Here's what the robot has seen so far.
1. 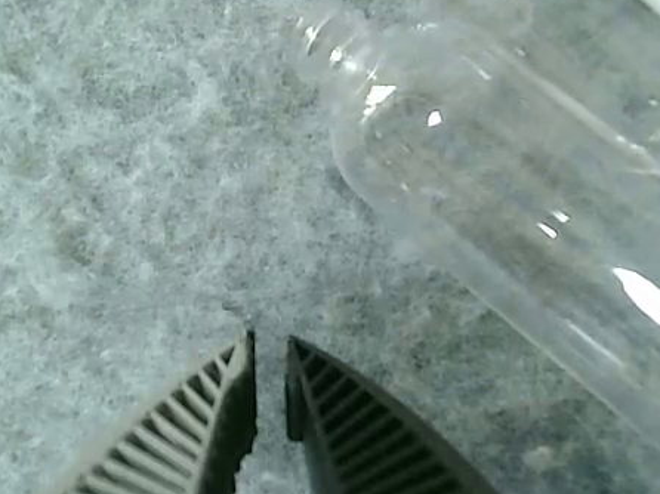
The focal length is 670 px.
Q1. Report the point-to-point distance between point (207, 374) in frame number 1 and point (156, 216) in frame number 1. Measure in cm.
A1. 5

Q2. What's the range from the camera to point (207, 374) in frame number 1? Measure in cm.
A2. 12

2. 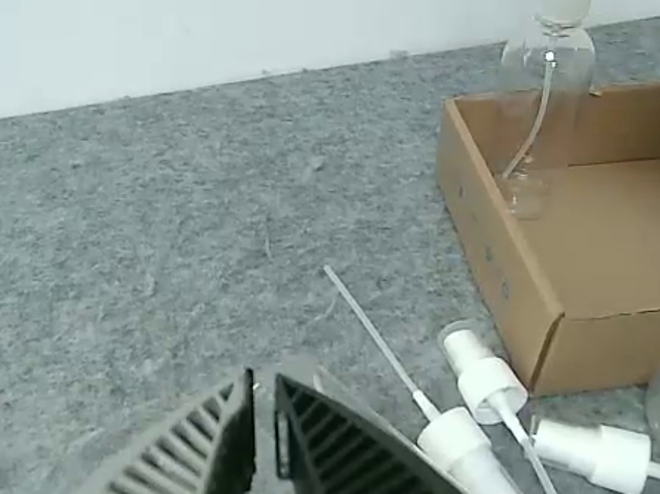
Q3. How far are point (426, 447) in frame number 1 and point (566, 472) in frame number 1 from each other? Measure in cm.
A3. 5

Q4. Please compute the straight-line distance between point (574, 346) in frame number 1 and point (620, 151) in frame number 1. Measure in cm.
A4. 4

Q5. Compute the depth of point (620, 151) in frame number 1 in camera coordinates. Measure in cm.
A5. 14

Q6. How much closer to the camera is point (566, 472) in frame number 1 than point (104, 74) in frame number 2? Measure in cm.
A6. 34

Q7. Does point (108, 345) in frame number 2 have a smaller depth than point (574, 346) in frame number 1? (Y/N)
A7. N

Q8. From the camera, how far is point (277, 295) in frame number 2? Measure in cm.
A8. 34

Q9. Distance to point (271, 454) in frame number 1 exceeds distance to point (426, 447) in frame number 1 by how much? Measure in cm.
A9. 4

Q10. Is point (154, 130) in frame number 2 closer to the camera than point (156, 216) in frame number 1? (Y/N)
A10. N

